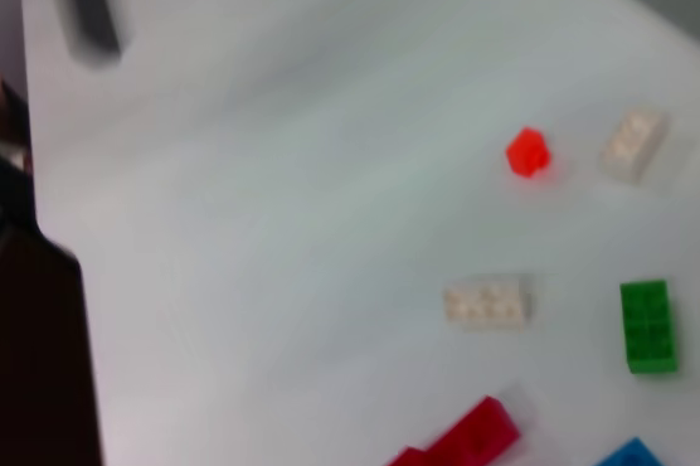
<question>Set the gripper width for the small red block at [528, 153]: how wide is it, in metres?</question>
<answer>Looks like 0.020 metres.</answer>
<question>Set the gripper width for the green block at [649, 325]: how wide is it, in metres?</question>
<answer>Looks like 0.016 metres.</answer>
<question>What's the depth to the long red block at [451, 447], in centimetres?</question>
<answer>Estimated at 26.8 centimetres.</answer>
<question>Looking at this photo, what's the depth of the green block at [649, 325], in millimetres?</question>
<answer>I'd say 269 millimetres.</answer>
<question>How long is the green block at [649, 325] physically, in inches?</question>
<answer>It measures roughly 1.3 inches.</answer>
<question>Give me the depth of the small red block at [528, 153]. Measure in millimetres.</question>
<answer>Estimated at 334 millimetres.</answer>
